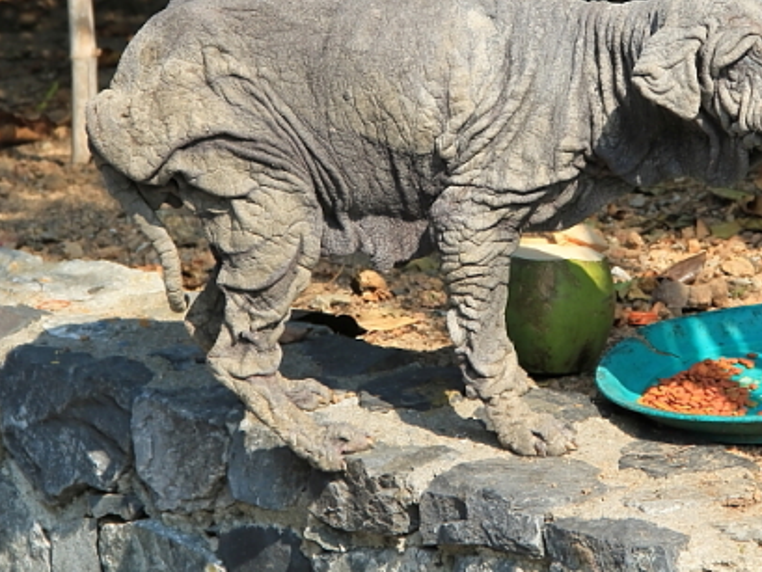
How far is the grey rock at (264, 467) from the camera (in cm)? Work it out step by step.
Endpoints: (232, 432), (306, 493)
Physical size ≈ 25.9 cm
Size in pixels = √((306 − 232)² + (493 − 432)²) = 96 px
Focal length ≈ 3010 px
Depth = focal length × physical size / size in pixels = 3010 × 25.9 / 96 = 812.1 cm
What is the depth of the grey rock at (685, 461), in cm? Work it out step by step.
Endpoints: (620, 457), (754, 465)
Physical size ≈ 34.0 cm
Size in pixels = √((754 − 620)² + (465 − 457)²) = 134 px
Depth = focal length × physical size / size in pixels = 3010 × 34.0 / 134 = 763.7 cm
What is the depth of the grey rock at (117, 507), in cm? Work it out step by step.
Endpoints: (90, 509), (144, 512)
Physical size ≈ 16.7 cm
Size in pixels = √((144 − 90)² + (512 − 509)²) = 54 px
Depth = focal length × physical size / size in pixels = 3010 × 16.7 / 54 = 930.9 cm
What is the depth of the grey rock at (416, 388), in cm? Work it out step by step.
Endpoints: (360, 389), (463, 387)
Physical size ≈ 29.5 cm
Size in pixels = √((463 − 360)² + (389 − 387)²) = 103 px
Depth = focal length × physical size / size in pixels = 3010 × 29.5 / 103 = 862.1 cm
